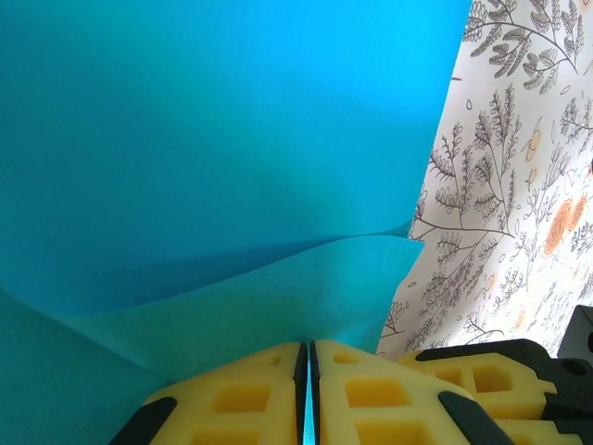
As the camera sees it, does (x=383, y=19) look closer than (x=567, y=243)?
Yes

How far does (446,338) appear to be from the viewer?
16.2 centimetres

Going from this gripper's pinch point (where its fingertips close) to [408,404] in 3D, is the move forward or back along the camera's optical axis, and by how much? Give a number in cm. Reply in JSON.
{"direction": "back", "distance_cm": 3.3}

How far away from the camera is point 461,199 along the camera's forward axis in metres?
0.128

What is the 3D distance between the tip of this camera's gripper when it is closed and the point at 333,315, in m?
0.012

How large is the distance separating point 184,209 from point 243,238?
0.045 ft

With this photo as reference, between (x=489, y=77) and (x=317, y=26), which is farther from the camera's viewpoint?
(x=489, y=77)

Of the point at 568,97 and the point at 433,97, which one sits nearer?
the point at 433,97

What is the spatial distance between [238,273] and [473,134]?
0.306ft

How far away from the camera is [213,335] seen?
7.2 centimetres

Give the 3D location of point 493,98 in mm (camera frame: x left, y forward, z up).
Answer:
(-65, 120, 42)

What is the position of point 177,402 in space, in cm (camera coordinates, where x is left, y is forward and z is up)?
(2.1, 6.2, -3.1)

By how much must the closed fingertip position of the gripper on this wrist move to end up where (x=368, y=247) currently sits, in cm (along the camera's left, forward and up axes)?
(-1.6, 0.1, 2.8)

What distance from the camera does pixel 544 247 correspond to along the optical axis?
22.6cm

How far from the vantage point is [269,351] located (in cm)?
8.2

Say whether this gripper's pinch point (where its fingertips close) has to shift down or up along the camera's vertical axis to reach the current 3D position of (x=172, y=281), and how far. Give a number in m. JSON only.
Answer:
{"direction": "up", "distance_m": 0.024}

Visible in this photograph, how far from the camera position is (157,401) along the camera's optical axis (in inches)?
2.46

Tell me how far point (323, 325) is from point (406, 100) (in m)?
0.060

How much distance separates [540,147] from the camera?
0.542ft

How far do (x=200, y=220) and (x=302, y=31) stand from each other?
38mm

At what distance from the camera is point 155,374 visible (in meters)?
0.067

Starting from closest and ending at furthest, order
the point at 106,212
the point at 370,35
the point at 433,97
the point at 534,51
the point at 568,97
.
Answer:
the point at 106,212, the point at 370,35, the point at 433,97, the point at 534,51, the point at 568,97

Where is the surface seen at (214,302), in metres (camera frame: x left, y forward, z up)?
(0.016, 0.070, -0.015)

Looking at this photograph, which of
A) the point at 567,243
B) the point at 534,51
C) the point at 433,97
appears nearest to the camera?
the point at 433,97

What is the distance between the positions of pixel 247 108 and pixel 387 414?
56 mm

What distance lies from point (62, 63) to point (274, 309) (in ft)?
0.192

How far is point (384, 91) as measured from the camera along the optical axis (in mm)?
82
